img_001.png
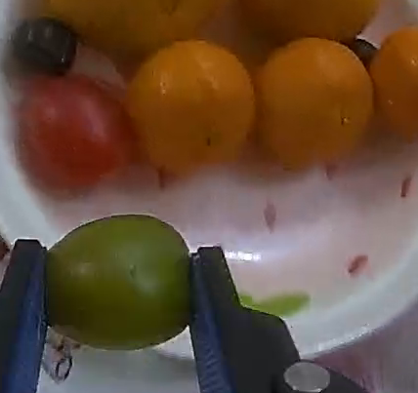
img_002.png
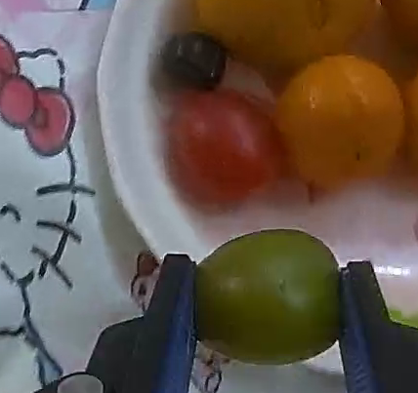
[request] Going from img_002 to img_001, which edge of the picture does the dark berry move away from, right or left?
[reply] Right
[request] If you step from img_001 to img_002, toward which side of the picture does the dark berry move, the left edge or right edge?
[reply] Right edge
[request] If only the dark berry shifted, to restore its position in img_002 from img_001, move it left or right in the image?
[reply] Right
